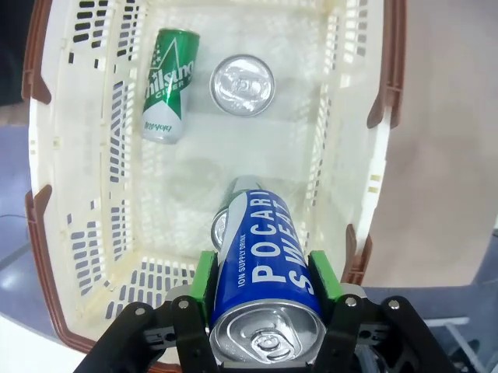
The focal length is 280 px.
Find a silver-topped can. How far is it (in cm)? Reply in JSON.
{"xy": [243, 85], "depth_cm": 21.3}
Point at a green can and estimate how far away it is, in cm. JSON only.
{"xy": [167, 86], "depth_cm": 28.9}
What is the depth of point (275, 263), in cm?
12.2
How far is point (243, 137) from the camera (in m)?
0.35
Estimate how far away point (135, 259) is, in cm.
37.4
